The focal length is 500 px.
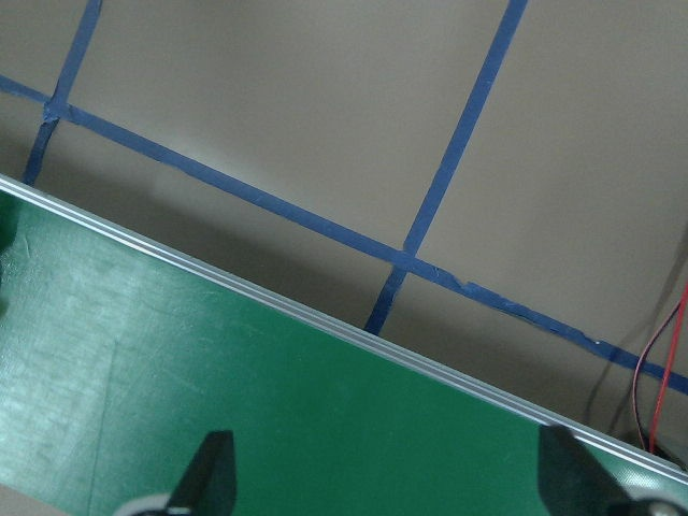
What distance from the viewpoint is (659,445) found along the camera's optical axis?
29.6 centimetres

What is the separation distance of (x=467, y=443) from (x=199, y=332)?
0.15 meters

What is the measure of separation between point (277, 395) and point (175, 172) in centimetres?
15.8

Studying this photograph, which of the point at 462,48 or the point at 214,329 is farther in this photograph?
the point at 462,48

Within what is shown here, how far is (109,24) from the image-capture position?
1.022 ft

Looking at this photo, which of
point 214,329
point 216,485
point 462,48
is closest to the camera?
point 216,485

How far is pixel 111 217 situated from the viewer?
0.32 meters

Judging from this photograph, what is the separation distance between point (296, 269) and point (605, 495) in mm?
233

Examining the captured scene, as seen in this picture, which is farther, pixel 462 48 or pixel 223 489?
pixel 462 48

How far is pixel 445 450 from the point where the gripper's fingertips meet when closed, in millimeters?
107

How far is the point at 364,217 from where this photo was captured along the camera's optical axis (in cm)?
31.4

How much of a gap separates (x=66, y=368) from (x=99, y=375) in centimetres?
1.8

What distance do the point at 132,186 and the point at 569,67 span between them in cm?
27.9

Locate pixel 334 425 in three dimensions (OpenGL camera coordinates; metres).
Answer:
(-0.006, -0.085, -0.255)

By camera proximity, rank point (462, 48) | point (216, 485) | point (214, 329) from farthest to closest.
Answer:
1. point (462, 48)
2. point (214, 329)
3. point (216, 485)

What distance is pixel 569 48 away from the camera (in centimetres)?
29.5

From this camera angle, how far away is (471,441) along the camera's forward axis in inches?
9.87

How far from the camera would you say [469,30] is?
298 millimetres

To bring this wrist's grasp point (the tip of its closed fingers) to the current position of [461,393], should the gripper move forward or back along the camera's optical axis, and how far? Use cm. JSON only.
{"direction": "forward", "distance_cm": 8.7}

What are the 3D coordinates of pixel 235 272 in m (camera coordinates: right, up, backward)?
(-0.071, -0.009, -0.323)

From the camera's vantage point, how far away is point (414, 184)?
1.016ft

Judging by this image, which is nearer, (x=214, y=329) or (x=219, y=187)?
(x=214, y=329)

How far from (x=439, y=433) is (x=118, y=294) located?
177mm

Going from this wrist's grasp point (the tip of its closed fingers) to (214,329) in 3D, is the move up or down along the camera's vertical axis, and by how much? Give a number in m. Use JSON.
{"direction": "up", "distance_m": 0.021}

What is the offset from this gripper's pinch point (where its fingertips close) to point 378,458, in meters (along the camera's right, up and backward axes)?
(0.005, -0.045, -0.095)

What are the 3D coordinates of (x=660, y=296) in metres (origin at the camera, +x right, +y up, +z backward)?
(0.193, -0.023, -0.306)

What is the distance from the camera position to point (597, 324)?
1.018 feet
